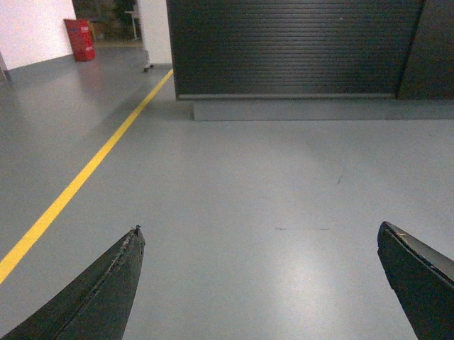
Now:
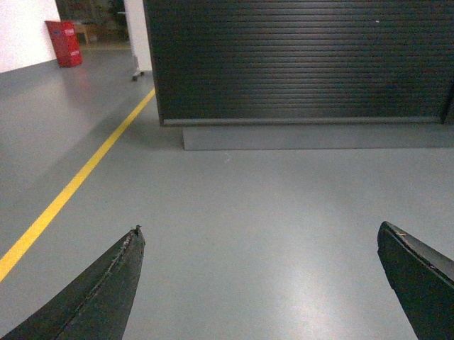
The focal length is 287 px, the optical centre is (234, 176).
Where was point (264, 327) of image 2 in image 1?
[254, 239]
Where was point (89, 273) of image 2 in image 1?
on the gripper
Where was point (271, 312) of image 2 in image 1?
[260, 231]
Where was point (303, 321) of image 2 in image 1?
[283, 236]
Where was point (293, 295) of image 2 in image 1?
[277, 221]
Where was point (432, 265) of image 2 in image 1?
on the gripper
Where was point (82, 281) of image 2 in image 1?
on the gripper
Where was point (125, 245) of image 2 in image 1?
on the gripper
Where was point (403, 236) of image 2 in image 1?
on the gripper
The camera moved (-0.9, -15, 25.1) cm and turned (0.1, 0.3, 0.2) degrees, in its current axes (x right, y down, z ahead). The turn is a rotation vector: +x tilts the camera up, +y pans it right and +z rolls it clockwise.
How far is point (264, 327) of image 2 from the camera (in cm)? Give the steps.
Match in image 1: (254, 239)
Lens distortion: small
Corrected for the turn = (254, 239) rotated by (-0.1, -0.3, -0.2) degrees = (253, 239)
Parallax in y = 239 - 327 = -88 px
Pixels from centre = 239 - 176 = 63 px
Depth = (focal length · move down - pixels from centre · move ahead) / parallax = (287 · (-15) - 63 · 25.1) / (-88) = (-4305 - 1581.3) / (-88) = -5886.3 / (-88) = 66.9 cm
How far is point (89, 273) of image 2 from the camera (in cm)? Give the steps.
Match in image 1: it moves with the camera, so can't triangulate
Estimated depth ≈ 7.7 cm
